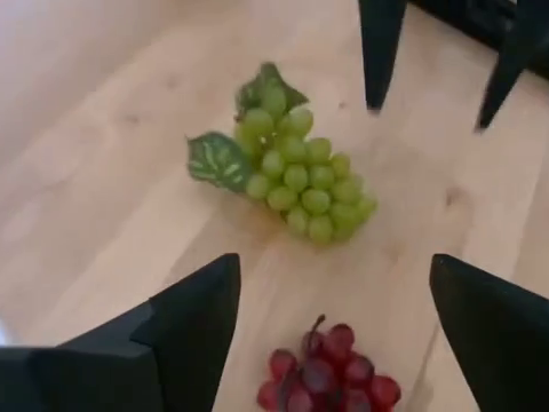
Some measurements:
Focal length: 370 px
How far would the fingers have to move in a straight line to touch the red grapes at [325, 372]? Report lengths in centimeters. Digits only.

13.0

